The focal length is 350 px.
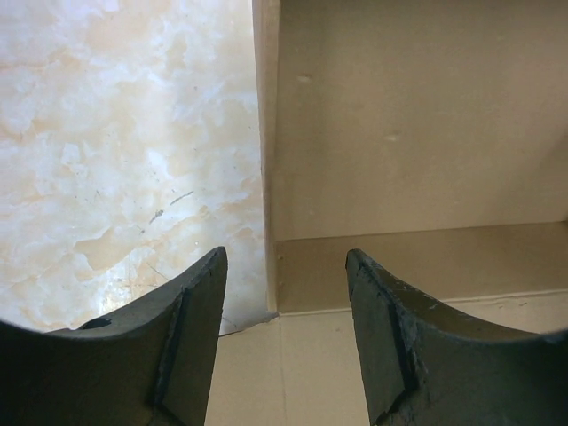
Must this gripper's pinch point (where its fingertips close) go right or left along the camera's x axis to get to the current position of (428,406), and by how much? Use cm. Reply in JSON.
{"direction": "right", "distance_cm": 2.7}

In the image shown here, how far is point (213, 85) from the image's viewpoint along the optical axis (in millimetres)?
279

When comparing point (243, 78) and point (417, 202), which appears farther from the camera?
point (243, 78)

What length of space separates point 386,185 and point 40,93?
10.80 inches

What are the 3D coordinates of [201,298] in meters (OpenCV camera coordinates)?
(-0.027, 0.026, 0.107)

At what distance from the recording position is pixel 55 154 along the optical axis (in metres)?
0.26

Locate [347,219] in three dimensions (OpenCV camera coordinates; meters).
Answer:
(0.043, 0.004, 0.253)

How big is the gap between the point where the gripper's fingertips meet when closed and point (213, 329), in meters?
0.04

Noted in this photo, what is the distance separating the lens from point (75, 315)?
0.25 meters

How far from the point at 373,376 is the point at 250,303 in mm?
162

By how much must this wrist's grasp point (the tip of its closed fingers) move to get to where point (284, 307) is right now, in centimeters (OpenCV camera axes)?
(-0.3, 3.7, 6.0)

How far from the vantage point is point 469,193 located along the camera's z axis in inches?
9.93

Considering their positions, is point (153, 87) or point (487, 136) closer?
point (487, 136)

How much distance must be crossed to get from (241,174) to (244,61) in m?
0.10

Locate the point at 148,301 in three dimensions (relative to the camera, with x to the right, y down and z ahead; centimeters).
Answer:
(-3.7, 2.3, 9.2)

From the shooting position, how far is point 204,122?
27.5cm

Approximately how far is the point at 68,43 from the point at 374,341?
31.8cm

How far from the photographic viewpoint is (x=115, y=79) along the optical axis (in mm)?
275

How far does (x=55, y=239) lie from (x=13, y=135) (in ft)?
0.29

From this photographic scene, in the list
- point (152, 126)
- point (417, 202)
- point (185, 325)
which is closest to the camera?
point (185, 325)

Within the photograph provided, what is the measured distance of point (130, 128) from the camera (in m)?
0.27

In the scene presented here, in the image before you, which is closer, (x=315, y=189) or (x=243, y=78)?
(x=315, y=189)

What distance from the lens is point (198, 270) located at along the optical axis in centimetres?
11.8

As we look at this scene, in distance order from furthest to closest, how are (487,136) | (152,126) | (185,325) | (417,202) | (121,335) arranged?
1. (152,126)
2. (417,202)
3. (487,136)
4. (185,325)
5. (121,335)

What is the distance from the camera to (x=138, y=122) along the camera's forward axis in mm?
271

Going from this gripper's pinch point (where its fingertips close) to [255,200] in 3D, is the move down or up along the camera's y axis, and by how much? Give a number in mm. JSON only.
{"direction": "up", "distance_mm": 30}

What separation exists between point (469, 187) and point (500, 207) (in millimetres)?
37
